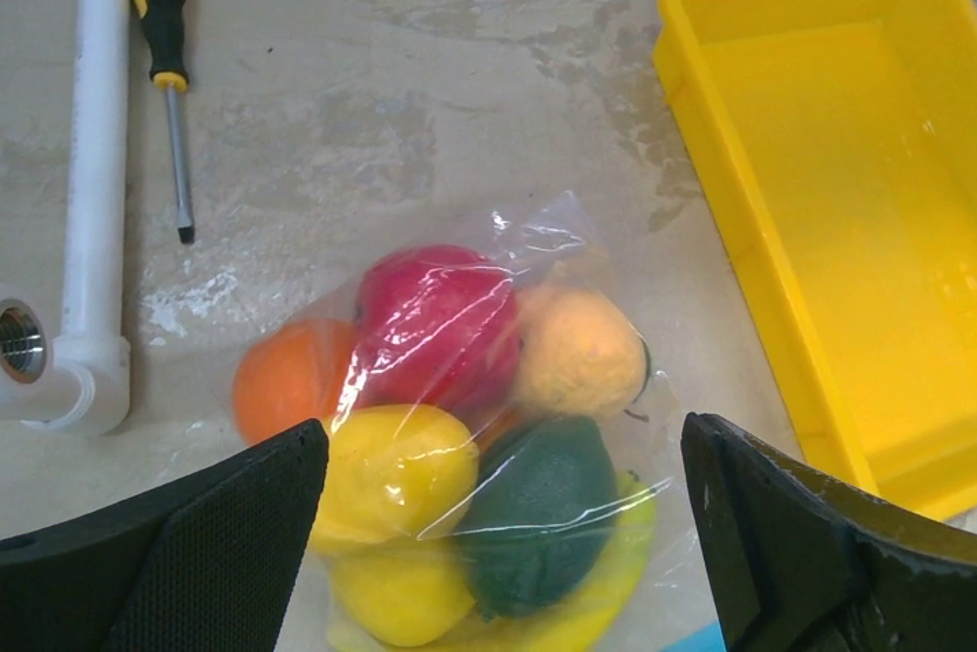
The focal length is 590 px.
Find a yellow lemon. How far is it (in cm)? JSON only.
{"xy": [404, 453], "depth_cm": 21.1}
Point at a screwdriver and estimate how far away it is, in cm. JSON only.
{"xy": [169, 84], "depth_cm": 35.5}
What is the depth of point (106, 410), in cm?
29.1
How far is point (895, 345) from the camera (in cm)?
42.0
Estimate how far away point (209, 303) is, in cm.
33.9
